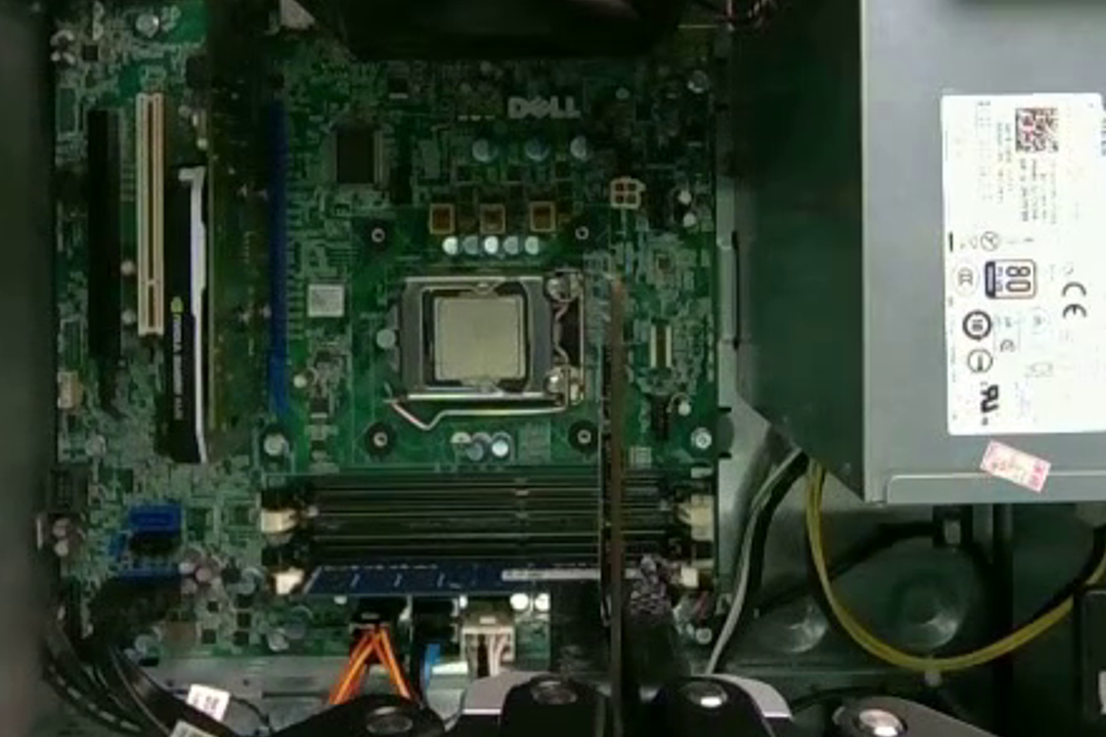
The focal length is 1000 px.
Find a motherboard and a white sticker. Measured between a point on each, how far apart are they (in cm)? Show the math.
Motherboard: at (345, 270), depth ≈ 36.6 cm
White sticker: at (1034, 164), depth ≈ 22.7 cm
Offset in the image plane ≈ 18.8 cm
Depth offset = 36.6 − 22.7 = 13.9 cm
Total distance = √(offset in the image plane² + depth offset²) = √(18.8² + 13.9²) = 23.4 cm
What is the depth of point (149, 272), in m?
0.351
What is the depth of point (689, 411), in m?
0.358
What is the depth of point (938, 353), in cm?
22.7
